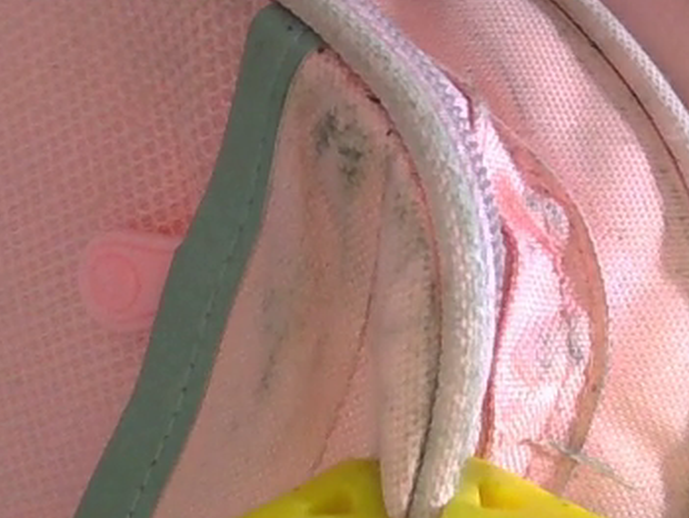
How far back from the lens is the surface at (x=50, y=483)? 12 cm
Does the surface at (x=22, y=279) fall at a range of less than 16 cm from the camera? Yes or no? Yes
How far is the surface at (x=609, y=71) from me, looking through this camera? 11 cm
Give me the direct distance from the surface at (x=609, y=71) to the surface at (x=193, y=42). 6 cm
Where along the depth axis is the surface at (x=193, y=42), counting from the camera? 10 cm
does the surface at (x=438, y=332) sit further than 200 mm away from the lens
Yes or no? No
